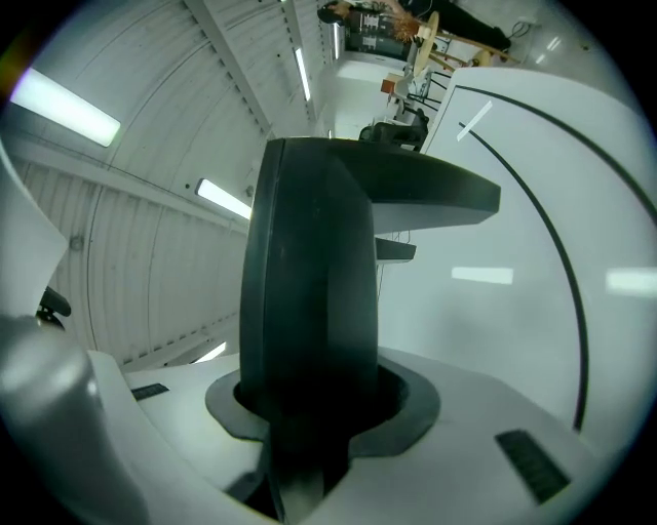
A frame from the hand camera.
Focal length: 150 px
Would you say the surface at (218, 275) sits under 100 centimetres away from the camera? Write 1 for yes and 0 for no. 0
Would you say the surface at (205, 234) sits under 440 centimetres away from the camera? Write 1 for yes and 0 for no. 1
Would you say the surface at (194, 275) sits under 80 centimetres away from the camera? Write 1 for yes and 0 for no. 0
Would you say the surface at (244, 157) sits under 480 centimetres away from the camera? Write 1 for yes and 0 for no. 1
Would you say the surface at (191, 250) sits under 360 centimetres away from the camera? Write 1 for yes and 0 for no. 1
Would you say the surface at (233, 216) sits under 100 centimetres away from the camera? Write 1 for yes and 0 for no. 0
